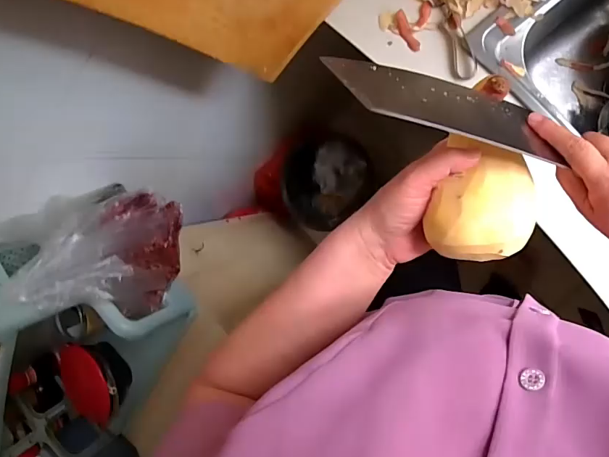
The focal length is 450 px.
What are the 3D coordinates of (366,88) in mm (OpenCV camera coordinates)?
(34, -89, 270)

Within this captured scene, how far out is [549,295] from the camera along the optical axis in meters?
1.079

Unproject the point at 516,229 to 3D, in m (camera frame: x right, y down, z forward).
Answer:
(0.153, -0.003, 0.300)

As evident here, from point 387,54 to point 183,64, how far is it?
32.6 centimetres

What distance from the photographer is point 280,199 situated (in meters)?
1.195

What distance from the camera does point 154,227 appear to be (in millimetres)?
623

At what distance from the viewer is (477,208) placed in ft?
0.964

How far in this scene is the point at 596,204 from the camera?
10.91 inches

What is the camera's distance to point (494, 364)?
232 millimetres

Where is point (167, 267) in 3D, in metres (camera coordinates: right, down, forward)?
(-0.208, 0.049, 0.653)

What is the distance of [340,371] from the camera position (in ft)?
0.793

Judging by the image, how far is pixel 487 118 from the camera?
288 mm

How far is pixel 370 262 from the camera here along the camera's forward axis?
1.169 ft
